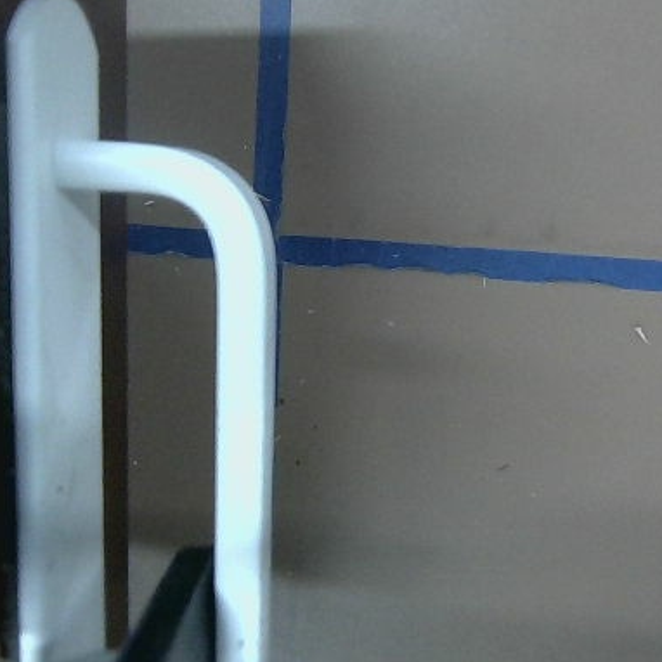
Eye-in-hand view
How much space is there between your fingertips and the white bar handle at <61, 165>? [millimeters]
105mm
